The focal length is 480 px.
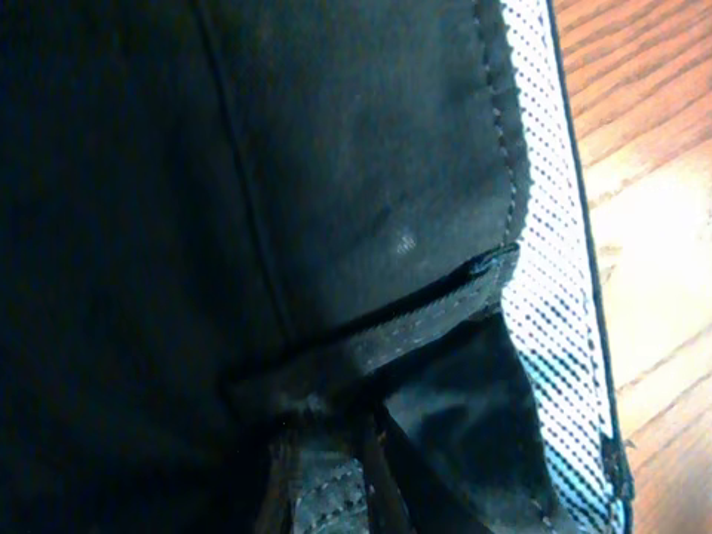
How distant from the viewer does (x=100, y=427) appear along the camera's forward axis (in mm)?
91

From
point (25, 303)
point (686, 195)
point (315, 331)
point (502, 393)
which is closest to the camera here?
point (25, 303)

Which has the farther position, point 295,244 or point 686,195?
point 686,195

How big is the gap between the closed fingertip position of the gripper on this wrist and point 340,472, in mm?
15

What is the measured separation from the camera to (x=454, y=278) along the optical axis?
0.12m

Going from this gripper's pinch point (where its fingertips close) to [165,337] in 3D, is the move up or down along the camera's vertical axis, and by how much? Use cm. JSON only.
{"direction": "up", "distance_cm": 2.0}

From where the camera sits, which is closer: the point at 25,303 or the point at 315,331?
the point at 25,303

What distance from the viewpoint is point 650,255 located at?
0.15 meters

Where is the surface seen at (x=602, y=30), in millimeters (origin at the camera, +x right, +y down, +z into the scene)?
(61, -59, 122)

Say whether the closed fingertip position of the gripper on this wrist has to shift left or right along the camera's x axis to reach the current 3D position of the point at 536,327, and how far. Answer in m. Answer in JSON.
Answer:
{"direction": "right", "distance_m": 0.052}

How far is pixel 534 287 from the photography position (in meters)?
0.12

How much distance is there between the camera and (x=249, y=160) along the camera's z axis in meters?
0.09

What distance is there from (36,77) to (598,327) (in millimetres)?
139

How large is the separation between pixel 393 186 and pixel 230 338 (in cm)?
4.7

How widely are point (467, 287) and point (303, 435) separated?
0.05 meters

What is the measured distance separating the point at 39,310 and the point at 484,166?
0.314 ft

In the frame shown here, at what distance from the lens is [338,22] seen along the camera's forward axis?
0.09m

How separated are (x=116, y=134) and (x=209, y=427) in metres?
0.06

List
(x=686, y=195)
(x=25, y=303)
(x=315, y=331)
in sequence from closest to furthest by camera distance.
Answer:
(x=25, y=303) < (x=315, y=331) < (x=686, y=195)

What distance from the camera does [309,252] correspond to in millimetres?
99

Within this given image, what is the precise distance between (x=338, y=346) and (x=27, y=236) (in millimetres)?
63

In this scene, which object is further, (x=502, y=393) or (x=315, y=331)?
(x=502, y=393)

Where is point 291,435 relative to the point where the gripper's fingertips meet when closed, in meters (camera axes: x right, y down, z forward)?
(-0.007, 0.000, 0.002)

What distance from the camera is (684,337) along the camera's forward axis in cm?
17.3

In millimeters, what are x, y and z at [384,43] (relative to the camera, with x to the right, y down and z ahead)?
(6, -45, 97)

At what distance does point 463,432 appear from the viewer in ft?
0.39

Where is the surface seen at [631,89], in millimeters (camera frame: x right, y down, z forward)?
(73, -47, 131)
